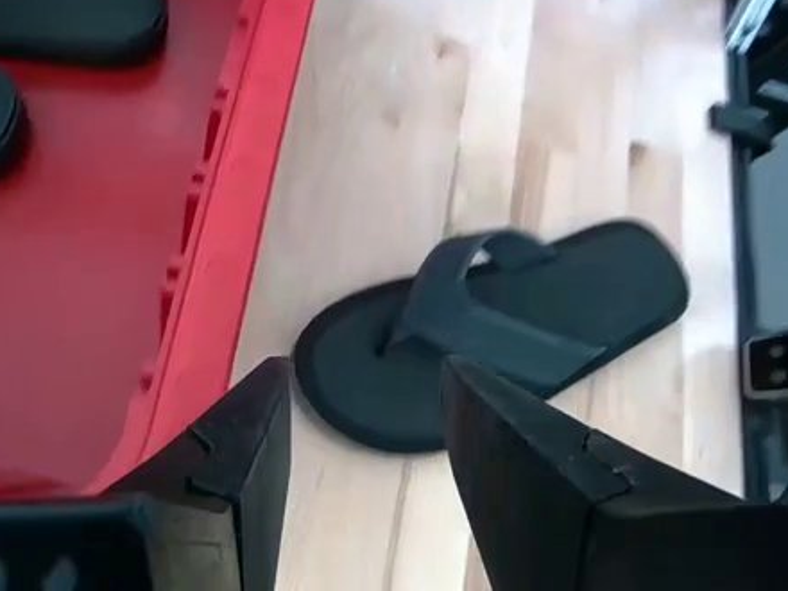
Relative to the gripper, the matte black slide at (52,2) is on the left.
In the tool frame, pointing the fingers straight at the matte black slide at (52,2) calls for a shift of 18.4 cm left and 9.5 cm up.
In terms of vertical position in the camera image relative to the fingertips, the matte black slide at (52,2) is further up.
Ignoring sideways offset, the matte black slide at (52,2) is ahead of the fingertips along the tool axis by 32.0 cm.
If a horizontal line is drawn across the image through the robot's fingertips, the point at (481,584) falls below it.
